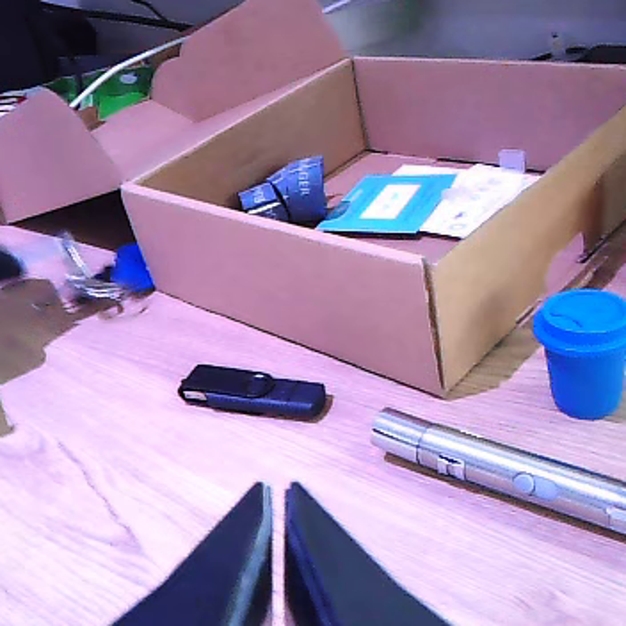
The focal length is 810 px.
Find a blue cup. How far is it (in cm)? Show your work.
Position in the image: (585, 329)
Endpoints: (562, 411), (598, 290)
Size in pixels = sqrt((598 - 562)^2 + (411 - 290)^2) = 126 px
Actual size ≈ 4.9 cm
Depth = focal length * actual size / size in pixels = 810 * 4.9 / 126 = 31.5 cm
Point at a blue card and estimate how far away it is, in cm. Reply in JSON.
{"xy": [392, 205], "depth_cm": 48.7}
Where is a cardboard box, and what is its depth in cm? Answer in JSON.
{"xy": [317, 98], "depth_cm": 52.4}
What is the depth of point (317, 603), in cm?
9.3
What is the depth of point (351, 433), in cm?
34.0
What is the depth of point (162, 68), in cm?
69.0
